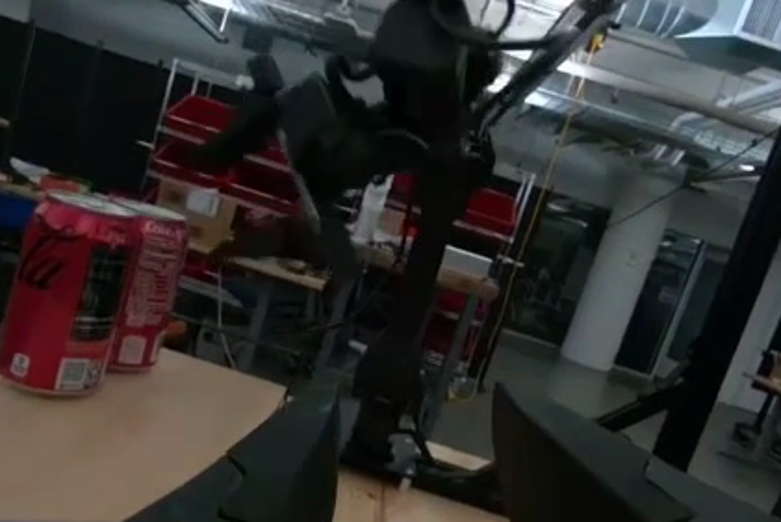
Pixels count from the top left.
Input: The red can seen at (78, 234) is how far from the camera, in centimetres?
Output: about 36 centimetres
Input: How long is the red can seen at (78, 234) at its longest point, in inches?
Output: about 5 inches
